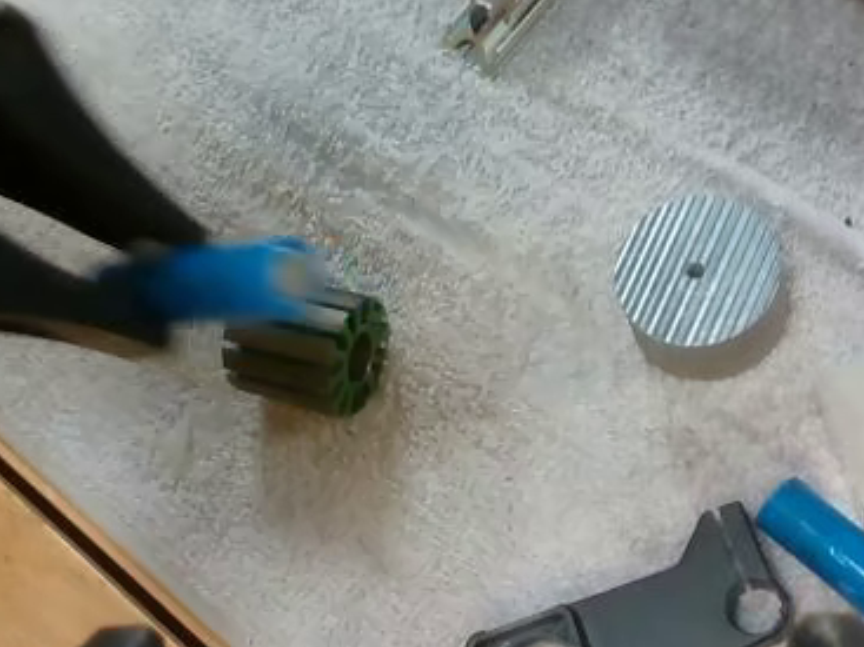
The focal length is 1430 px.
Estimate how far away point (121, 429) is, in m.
0.503
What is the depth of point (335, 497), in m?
0.467
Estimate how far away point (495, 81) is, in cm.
50.6
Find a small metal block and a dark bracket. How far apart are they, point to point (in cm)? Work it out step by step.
Small metal block: at (702, 290), depth ~ 42.3 cm
Dark bracket: at (655, 634), depth ~ 40.5 cm
Offset across the image ~ 9.9 cm
Depth offset = 42.3 - 40.5 = 1.8 cm
Distance = sqrt(offset across the image**2 + depth offset**2) = sqrt(9.9**2 + 1.8**2) = 10.1 cm
